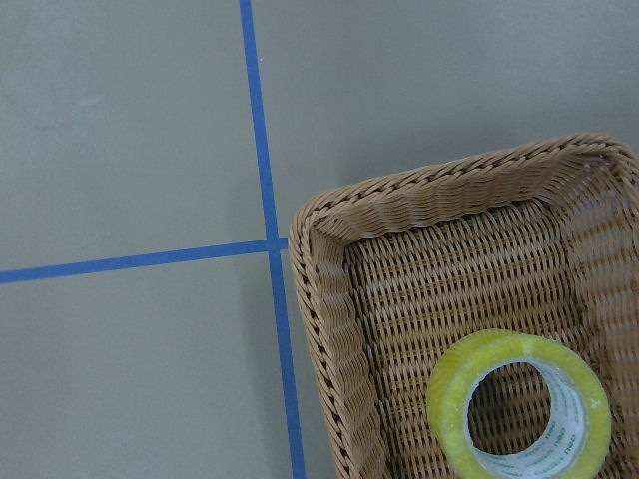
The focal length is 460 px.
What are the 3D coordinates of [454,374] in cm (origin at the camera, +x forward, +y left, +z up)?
(32.0, -9.3, -9.2)

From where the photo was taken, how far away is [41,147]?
1.323 ft

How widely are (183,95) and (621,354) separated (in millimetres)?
406

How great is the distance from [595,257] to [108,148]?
40.4cm

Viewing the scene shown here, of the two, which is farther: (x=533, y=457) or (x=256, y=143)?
(x=256, y=143)

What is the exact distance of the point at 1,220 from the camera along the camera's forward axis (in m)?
0.398

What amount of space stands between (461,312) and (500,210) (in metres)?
0.088

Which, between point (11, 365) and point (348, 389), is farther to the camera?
point (11, 365)

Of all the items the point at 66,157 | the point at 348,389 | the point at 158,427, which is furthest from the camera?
the point at 66,157

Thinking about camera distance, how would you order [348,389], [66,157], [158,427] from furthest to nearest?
[66,157] → [158,427] → [348,389]

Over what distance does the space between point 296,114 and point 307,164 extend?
0.147 feet

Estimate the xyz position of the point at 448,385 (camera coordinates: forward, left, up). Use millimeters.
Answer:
(318, -89, -99)

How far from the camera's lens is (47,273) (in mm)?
392

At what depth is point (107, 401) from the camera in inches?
14.98

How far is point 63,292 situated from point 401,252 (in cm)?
28.5

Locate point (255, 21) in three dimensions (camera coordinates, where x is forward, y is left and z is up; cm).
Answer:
(40.7, 5.7, 19.4)

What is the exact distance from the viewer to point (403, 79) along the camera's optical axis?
0.398 meters

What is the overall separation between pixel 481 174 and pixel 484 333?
0.120 meters

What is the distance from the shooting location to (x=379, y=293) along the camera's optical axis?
14.63 inches

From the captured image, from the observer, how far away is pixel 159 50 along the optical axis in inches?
16.06

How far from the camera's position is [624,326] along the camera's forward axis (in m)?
0.334

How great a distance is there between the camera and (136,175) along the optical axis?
1.306ft

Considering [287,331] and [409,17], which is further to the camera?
[409,17]
